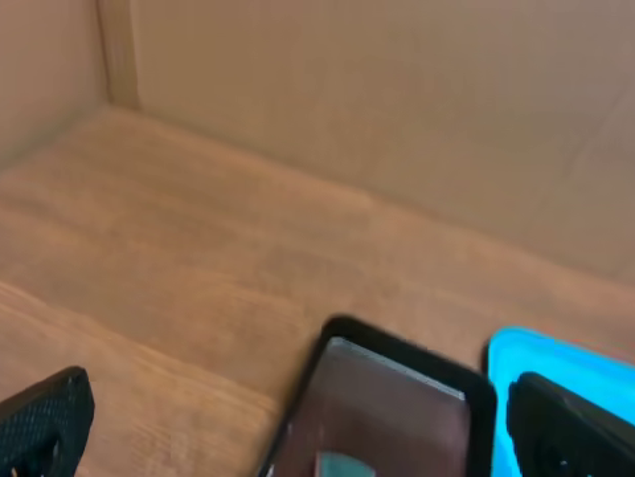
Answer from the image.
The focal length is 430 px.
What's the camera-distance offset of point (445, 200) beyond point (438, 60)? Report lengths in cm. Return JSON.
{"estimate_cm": 11.9}
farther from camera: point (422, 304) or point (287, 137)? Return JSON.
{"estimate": "point (287, 137)"}
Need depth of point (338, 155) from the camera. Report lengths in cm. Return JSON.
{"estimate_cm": 67.3}
